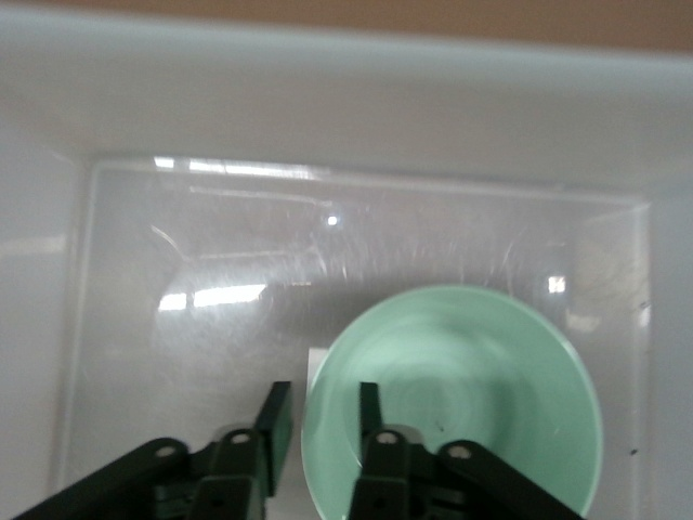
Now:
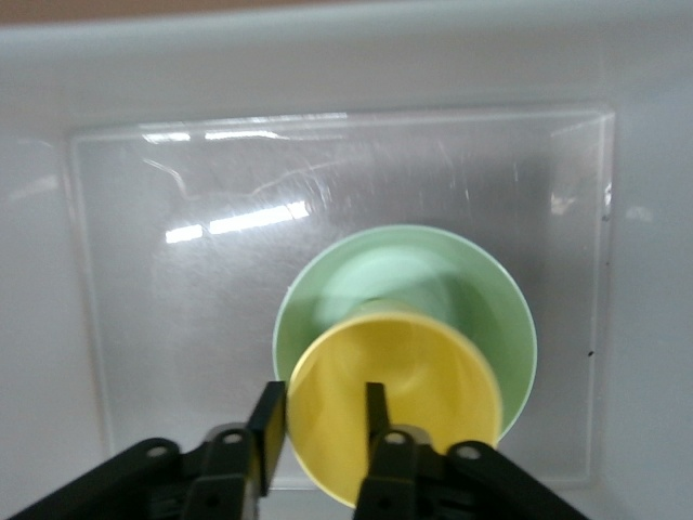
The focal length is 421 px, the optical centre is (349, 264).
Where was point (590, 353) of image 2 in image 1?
[633, 451]
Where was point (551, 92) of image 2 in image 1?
[595, 177]
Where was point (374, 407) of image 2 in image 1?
on the gripper
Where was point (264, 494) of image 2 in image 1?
on the gripper
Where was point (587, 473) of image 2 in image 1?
out of view
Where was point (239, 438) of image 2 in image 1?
on the gripper
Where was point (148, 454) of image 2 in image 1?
on the gripper
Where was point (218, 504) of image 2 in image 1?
on the gripper
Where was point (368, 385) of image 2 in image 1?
on the gripper
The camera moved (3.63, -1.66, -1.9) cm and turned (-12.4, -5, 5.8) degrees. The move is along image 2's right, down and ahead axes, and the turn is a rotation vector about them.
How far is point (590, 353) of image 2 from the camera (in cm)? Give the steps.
In image 1: (633, 451)
Lens distortion: small
Corrected for the turn = (633, 451) rotated by (12.4, 5, -5.8) degrees = (683, 328)
Parallax in x = 683 - 590 = 93 px
Pixels from centre = 683 - 349 = 334 px
Depth = (focal length * move right - pixels from centre * move ahead) / parallax = (421 * 3.63 - 334 * (-1.9)) / 93 = (1528.23 - (-634.6)) / 93 = 2162.83 / 93 = 23.3 cm
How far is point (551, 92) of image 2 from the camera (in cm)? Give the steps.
In image 1: (595, 177)
Lens distortion: small
Corrected for the turn = (595, 177) rotated by (12.4, 5, -5.8) degrees = (654, 36)
Parallax in x = 654 - 551 = 103 px
Pixels from centre = 654 - 349 = 305 px
Depth = (focal length * move right - pixels from centre * move ahead) / parallax = (421 * 3.63 - 305 * (-1.9)) / 103 = (1528.23 - (-579.5)) / 103 = 2107.73 / 103 = 20.5 cm
